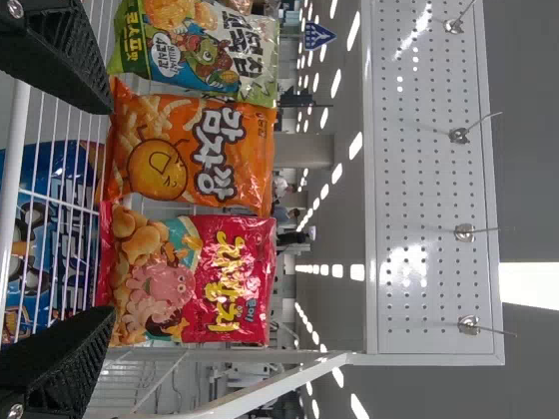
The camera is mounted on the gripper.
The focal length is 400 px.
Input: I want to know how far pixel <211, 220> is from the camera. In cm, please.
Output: about 52.9 cm
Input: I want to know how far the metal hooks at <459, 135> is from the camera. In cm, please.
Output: about 59.0 cm
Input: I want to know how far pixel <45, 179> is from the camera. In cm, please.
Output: about 47.8 cm
